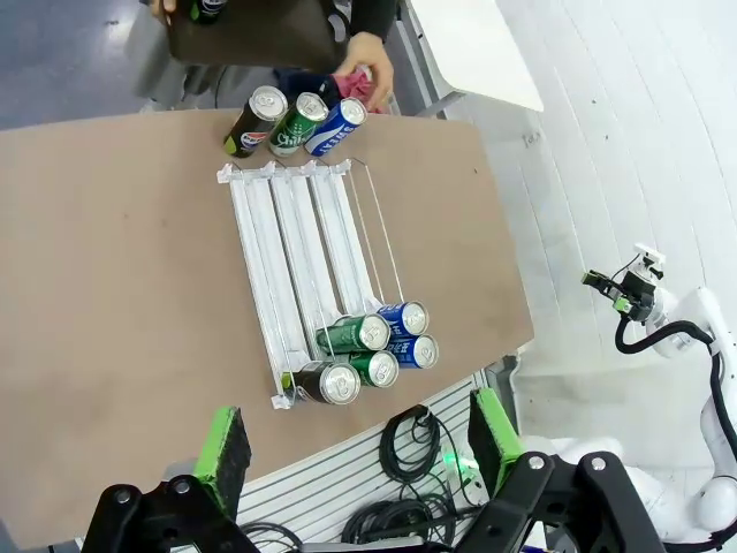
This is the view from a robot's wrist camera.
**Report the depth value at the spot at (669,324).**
64.5 cm.

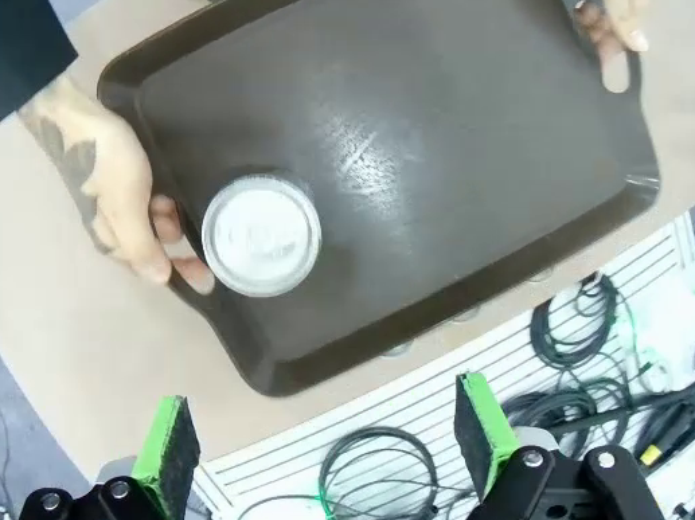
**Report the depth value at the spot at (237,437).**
61.7 cm.

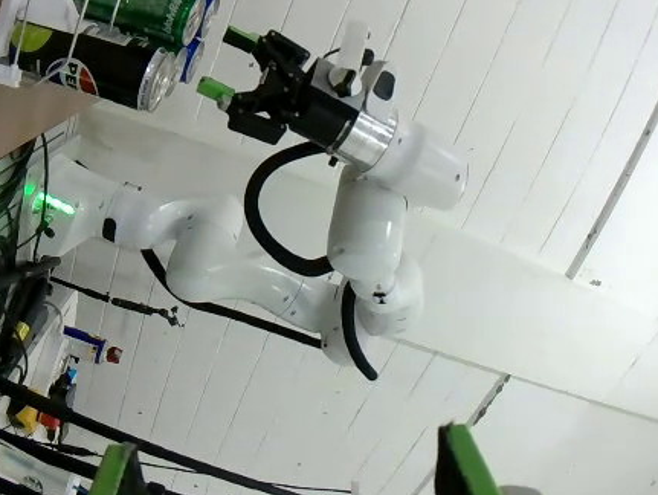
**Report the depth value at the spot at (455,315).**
245.9 cm.

